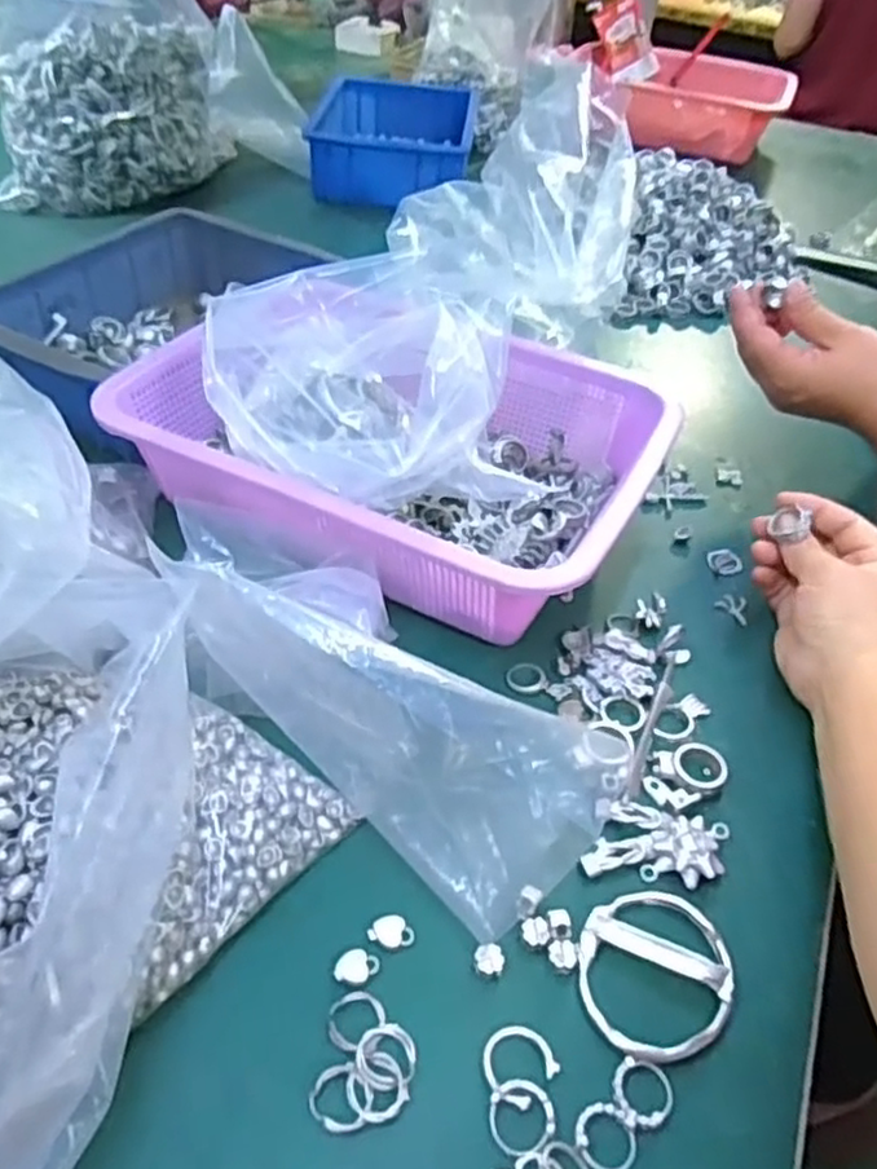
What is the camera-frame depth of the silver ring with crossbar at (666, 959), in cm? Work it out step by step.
Edge pixels: (656, 890), (656, 1064)
Real size across the line of sight ≈ 6.9 cm
Size in the image = 1064 − 890 = 174 px
Focal length ≈ 830 px
Depth = focal length × real size / size in the image = 830 × 6.9 / 174 = 32.9 cm
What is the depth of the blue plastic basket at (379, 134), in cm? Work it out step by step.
Edge pixels: (304, 135), (474, 135)
Real size across the line of sight ≈ 20.5 cm
Size in the image = 474 − 304 = 170 px
Depth = focal length × real size / size in the image = 830 × 20.5 / 170 = 100.1 cm
